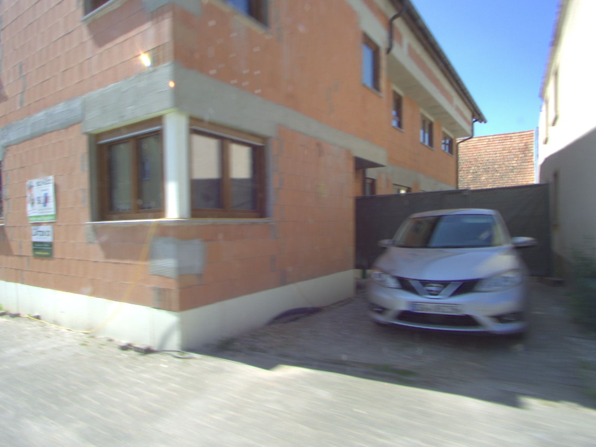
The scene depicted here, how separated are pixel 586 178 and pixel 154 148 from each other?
20.7ft

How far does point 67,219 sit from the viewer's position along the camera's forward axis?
18.4ft

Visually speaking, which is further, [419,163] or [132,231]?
[419,163]

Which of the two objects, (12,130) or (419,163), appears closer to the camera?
(12,130)

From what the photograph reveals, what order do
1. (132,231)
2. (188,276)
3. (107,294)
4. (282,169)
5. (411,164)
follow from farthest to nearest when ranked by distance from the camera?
(411,164)
(282,169)
(107,294)
(132,231)
(188,276)

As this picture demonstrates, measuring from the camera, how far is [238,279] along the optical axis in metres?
5.17

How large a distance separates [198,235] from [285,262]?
6.22 ft

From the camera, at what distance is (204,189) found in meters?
10.4

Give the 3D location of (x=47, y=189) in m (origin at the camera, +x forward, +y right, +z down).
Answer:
(5.97, -4.06, -0.53)

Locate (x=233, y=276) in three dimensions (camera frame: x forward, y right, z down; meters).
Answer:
(5.11, -0.88, 0.70)

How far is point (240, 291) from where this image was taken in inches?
206

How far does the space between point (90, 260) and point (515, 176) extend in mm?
35892

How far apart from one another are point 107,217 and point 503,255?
5.17m

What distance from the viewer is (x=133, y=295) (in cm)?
475

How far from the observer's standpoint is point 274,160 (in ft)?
19.4

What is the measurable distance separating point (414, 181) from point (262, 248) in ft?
34.2

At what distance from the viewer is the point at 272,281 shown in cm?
585

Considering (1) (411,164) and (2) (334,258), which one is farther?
(1) (411,164)

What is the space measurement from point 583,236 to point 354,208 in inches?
154

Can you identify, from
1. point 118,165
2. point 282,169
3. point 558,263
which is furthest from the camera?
point 558,263

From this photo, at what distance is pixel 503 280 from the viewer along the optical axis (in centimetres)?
424

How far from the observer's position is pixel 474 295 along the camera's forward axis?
4.07 m

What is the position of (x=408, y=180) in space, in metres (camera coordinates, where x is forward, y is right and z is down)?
(14.10, 3.99, -1.50)
